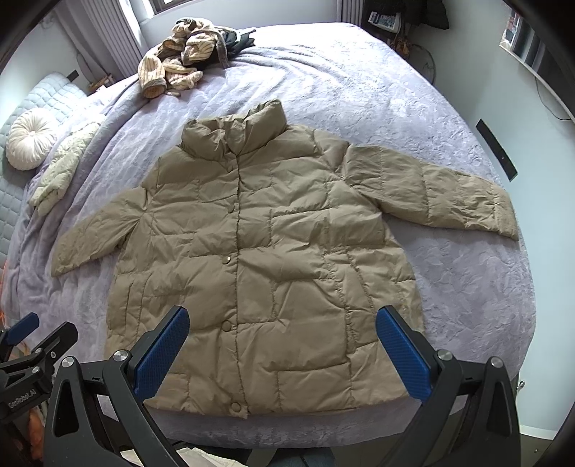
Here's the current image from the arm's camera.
(1) From where this photo was taken, how far away is the lavender plush blanket near column 359, row 89 (millimetres)? A rough figure will do. Answer in JSON.
Solution: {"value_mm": 496}
(2) The surface at column 350, row 285 and the surface at column 107, row 205: which one is nearer to the camera? Answer in JSON.
Solution: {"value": "surface at column 350, row 285"}
(3) Need to know if the surface at column 433, row 206 is further from the camera than the surface at column 206, row 184. Answer in JSON.
Solution: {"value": false}
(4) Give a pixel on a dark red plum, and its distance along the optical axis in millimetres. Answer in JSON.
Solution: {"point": null, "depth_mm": null}
